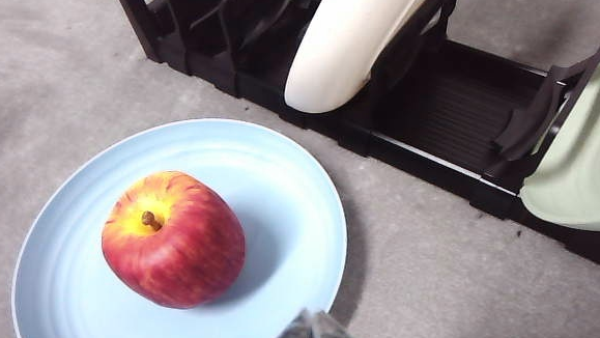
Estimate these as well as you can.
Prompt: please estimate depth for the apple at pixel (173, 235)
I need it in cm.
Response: 22.7

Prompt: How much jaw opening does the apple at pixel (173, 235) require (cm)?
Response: 7.5

